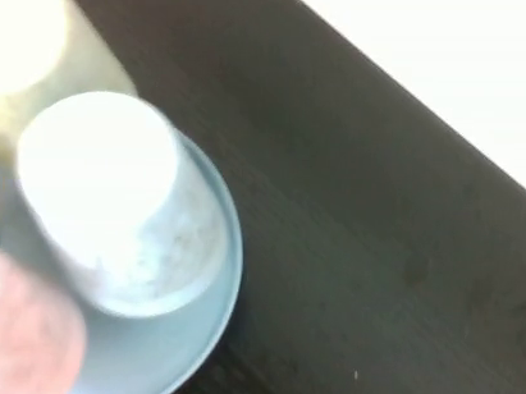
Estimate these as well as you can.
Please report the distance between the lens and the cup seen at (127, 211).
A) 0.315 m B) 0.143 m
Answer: A)
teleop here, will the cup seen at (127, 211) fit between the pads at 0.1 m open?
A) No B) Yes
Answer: B)
